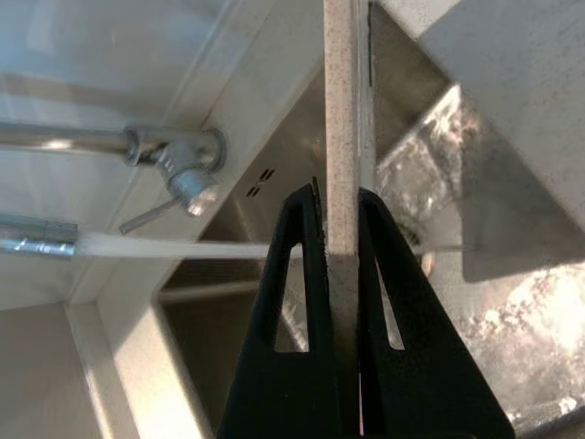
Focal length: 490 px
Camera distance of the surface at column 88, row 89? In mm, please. 499 millimeters or so.
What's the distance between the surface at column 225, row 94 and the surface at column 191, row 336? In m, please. My estimate is 0.387 meters.
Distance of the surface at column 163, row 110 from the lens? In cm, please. 56.5 centimeters.
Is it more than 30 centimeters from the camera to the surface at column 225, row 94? Yes.
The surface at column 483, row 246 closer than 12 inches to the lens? No.
